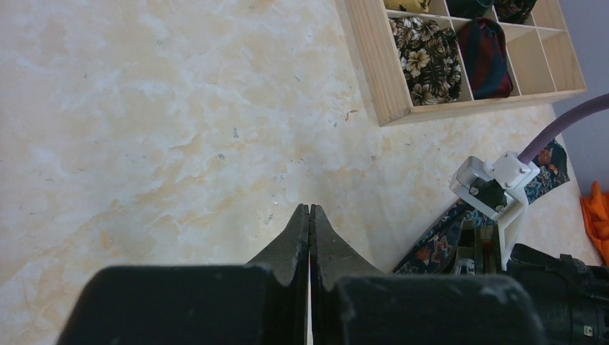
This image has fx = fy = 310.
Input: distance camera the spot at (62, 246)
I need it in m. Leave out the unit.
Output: 0.206
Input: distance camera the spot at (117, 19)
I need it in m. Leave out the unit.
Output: 0.249
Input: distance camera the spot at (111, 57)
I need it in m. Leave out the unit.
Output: 0.241
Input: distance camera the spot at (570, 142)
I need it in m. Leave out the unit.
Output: 0.607
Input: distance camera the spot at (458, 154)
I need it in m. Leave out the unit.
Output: 0.416
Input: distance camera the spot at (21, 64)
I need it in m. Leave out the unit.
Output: 0.214
